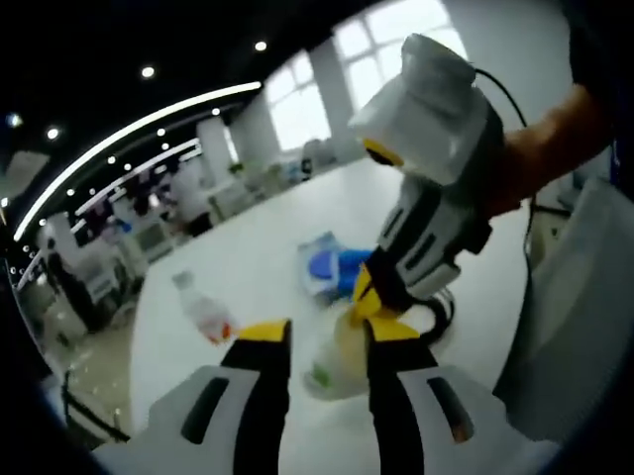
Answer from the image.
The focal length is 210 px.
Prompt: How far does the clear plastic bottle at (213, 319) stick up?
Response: about 16.3 cm

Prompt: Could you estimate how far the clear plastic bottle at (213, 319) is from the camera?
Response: about 22.7 cm

